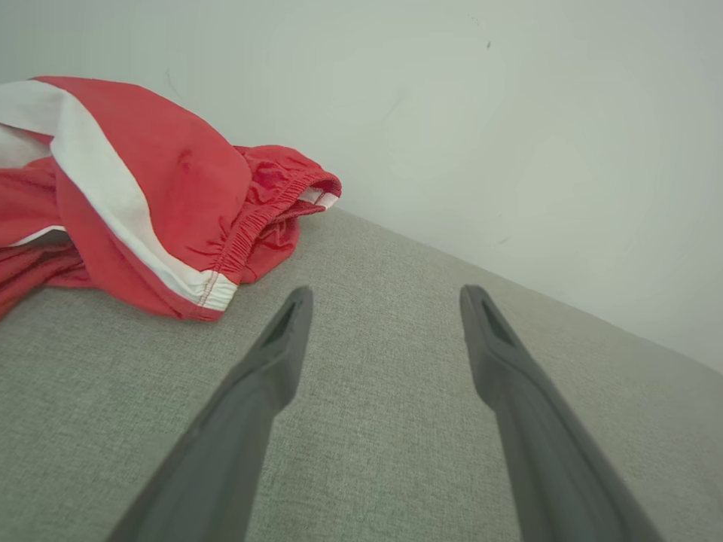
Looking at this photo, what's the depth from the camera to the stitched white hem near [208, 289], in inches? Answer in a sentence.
The camera sees the stitched white hem near [208, 289] at a depth of 8.6 in.
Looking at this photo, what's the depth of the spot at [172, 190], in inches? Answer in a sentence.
The camera sees the spot at [172, 190] at a depth of 9.5 in.
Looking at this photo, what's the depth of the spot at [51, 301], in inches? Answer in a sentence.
The camera sees the spot at [51, 301] at a depth of 8.5 in.
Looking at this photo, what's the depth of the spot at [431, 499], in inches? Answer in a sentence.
The camera sees the spot at [431, 499] at a depth of 7.8 in.
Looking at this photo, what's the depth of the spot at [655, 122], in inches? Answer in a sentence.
The camera sees the spot at [655, 122] at a depth of 21.1 in.
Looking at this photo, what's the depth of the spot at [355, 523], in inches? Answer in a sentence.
The camera sees the spot at [355, 523] at a depth of 7.0 in.
